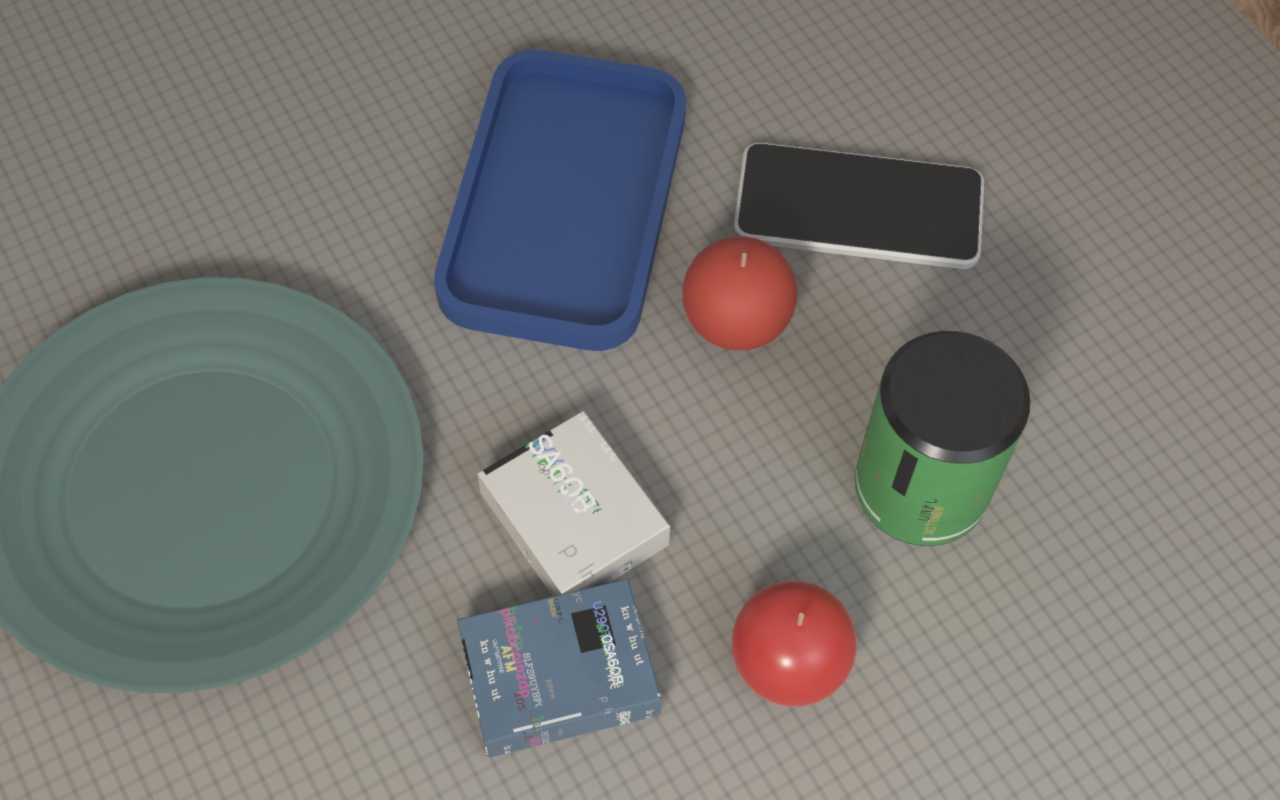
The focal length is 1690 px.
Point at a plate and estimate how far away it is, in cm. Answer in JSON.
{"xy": [200, 484], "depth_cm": 91.5}
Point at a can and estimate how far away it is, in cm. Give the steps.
Position in the image: (940, 436)
Endpoints: (873, 407), (1004, 468)
Size in pixels = √((1004 − 873)² + (468 − 407)²) = 145 px
Real size ≈ 7.1 cm
Distance = focal length × real size / size in pixels = 1690 × 7.1 / 145 = 82.8 cm
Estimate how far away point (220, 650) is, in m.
0.861
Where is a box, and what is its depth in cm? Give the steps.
Position in the image: (559, 667)
Endpoints: (472, 688), (646, 645)
Size in pixels = √((646 − 472)² + (688 − 645)²) = 179 px
Real size ≈ 8.9 cm
Distance = focal length × real size / size in pixels = 1690 × 8.9 / 179 = 84.0 cm
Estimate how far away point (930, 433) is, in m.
0.816
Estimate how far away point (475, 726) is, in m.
0.858
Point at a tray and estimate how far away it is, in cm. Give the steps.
Position in the image: (562, 201)
Endpoints: (463, 176), (662, 221)
Size in pixels = √((662 − 463)² + (221 − 176)²) = 204 px
Real size ≈ 12.1 cm
Distance = focal length × real size / size in pixels = 1690 × 12.1 / 204 = 100.2 cm
